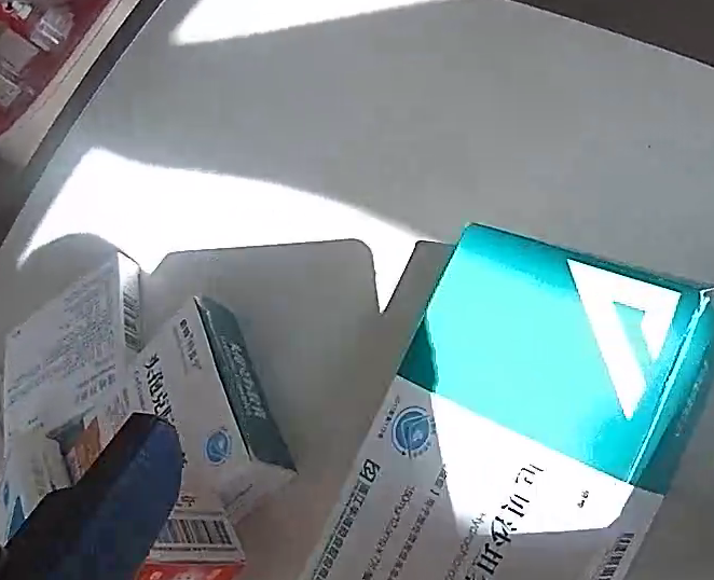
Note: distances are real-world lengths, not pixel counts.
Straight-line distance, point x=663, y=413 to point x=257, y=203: 15.6 cm.
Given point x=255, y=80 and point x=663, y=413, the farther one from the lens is point x=255, y=80.
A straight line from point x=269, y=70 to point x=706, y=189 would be 18.5 cm long.
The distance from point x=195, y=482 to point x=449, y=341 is 9.0 cm.
